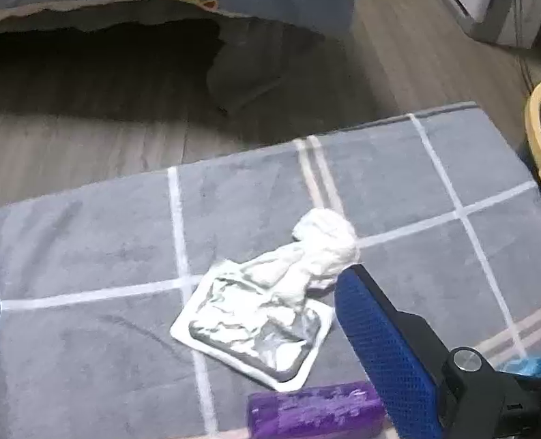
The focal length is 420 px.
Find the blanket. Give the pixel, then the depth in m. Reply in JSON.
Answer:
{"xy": [99, 251], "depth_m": 0.301}

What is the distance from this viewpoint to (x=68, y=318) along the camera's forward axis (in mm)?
270

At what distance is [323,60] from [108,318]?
69.6 centimetres

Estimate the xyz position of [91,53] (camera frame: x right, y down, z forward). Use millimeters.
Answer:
(-362, -342, 761)

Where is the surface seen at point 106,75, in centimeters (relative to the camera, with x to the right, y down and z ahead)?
(-31.2, -27.7, 72.9)

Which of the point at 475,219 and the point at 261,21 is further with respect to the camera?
the point at 261,21

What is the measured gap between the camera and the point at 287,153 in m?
0.37

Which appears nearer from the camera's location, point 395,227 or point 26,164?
point 395,227

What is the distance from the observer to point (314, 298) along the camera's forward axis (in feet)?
1.01

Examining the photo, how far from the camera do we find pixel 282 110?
2.359 ft

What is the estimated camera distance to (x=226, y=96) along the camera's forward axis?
2.310ft

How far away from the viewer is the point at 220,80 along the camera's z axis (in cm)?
69.3

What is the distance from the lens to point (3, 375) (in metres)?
0.24

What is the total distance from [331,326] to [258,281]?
0.208 feet

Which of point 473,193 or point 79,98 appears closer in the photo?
point 473,193

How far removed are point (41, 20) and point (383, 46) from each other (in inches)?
27.73

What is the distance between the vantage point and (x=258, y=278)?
0.971 feet

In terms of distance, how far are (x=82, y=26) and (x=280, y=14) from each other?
33.8 cm
